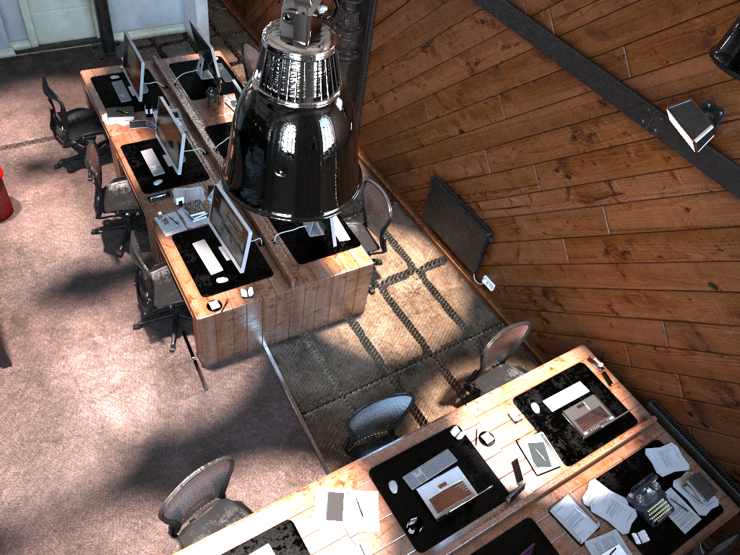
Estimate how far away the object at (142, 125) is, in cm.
705.0
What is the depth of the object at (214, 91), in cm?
743.9
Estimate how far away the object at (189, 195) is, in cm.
644.8
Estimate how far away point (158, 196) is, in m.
6.34
